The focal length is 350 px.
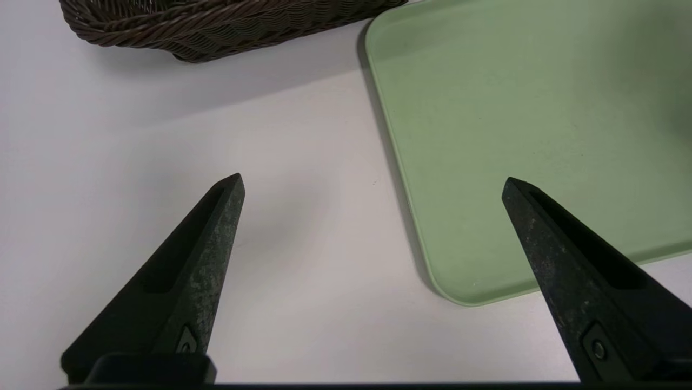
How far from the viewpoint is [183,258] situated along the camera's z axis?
84 mm

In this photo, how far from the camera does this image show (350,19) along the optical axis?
31.9cm

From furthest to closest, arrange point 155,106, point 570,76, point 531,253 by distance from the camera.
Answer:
1. point 155,106
2. point 570,76
3. point 531,253

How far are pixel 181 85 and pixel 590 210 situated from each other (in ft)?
1.257

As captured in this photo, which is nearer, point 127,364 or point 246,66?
point 127,364

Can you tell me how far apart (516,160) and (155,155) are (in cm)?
32.5

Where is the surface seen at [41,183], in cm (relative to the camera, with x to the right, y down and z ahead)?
(-28.6, -1.3, 32.5)

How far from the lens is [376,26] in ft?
1.058

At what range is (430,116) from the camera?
31.1 centimetres

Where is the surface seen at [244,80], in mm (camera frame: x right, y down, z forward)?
(-96, -110, 329)

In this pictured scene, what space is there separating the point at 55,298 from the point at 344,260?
0.260m

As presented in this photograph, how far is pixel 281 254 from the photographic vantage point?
301mm

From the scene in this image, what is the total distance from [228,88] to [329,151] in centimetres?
11.6

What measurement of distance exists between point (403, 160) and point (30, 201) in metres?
0.348

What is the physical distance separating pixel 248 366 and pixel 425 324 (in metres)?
0.150

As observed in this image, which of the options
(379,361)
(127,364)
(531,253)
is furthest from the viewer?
(379,361)

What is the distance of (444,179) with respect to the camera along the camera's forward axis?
30.1cm

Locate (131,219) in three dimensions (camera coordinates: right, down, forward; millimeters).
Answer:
(-194, 20, 314)

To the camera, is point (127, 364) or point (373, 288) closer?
point (127, 364)

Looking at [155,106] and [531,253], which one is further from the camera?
[155,106]

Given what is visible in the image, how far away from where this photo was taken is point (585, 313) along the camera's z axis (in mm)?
80

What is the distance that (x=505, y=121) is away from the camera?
306 mm

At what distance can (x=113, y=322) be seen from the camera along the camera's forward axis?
0.066 m
